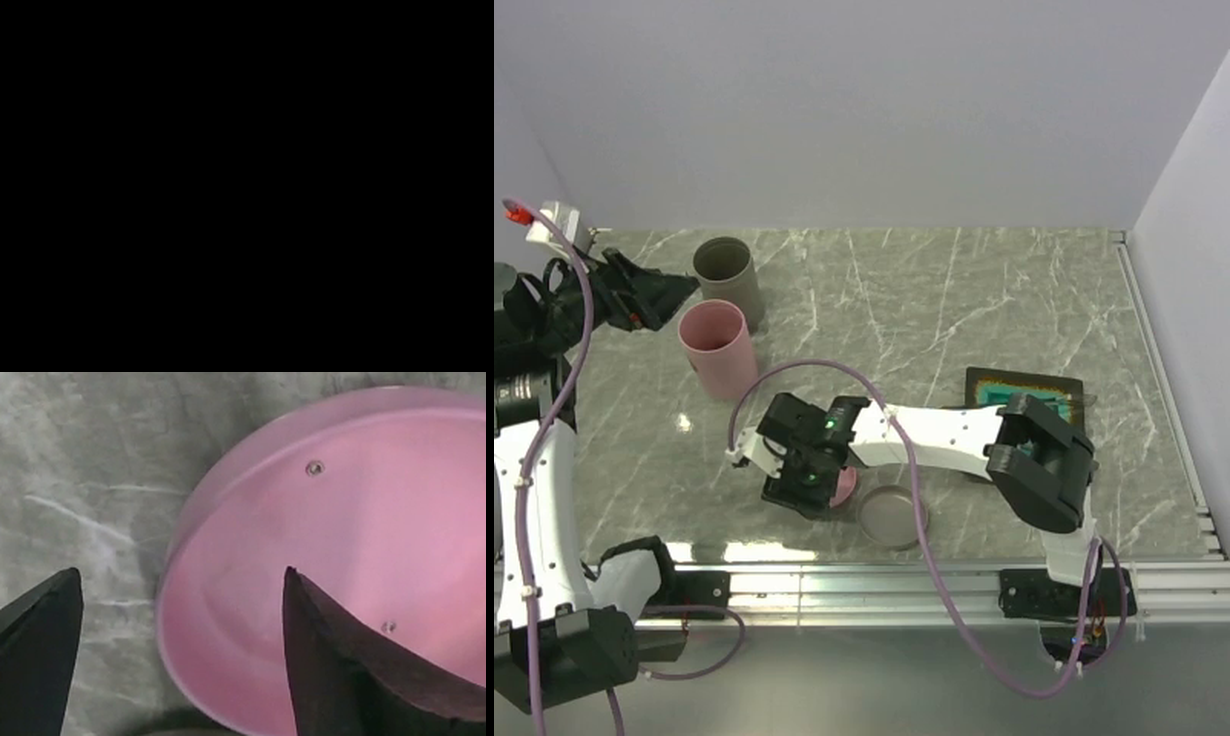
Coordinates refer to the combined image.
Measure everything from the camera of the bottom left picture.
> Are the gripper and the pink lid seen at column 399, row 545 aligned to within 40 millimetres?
No.
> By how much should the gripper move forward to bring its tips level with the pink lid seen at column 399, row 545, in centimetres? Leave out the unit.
1.9
